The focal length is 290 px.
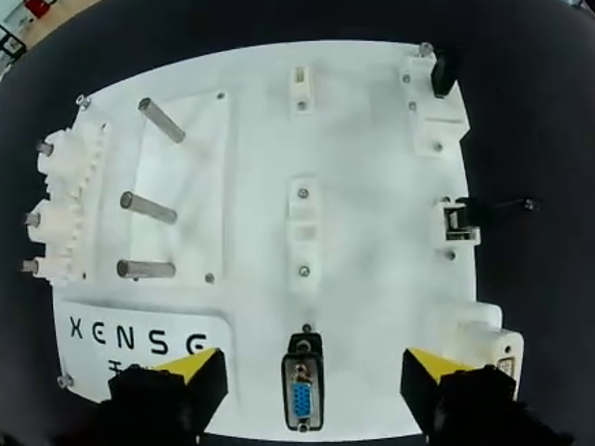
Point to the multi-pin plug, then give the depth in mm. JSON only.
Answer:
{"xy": [303, 396], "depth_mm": 96}

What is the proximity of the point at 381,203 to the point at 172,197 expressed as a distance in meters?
0.118

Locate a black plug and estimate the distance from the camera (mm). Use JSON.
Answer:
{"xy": [444, 68], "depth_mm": 115}

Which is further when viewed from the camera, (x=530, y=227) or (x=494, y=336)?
(x=530, y=227)

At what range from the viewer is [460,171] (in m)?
0.143

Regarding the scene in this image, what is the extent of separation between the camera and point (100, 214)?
6.71 inches

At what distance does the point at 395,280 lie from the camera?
0.140 metres

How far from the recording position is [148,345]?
14.9 cm

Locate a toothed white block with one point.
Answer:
[62, 194]

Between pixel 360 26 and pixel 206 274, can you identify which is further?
pixel 360 26

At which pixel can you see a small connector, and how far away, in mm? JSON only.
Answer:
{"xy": [461, 220], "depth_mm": 113}

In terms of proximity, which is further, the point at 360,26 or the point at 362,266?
the point at 360,26

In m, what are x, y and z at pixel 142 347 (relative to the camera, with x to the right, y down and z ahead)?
(-0.098, 0.073, 0.149)

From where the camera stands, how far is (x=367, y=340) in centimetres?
13.6

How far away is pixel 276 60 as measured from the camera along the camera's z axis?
0.573 ft

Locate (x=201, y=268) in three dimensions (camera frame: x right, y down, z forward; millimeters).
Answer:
(-52, 23, 149)

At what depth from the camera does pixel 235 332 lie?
0.145m

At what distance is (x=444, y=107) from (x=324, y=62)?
8.4cm

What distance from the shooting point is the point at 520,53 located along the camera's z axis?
0.162 meters

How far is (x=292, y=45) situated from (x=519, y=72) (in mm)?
180

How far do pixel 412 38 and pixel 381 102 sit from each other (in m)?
0.076
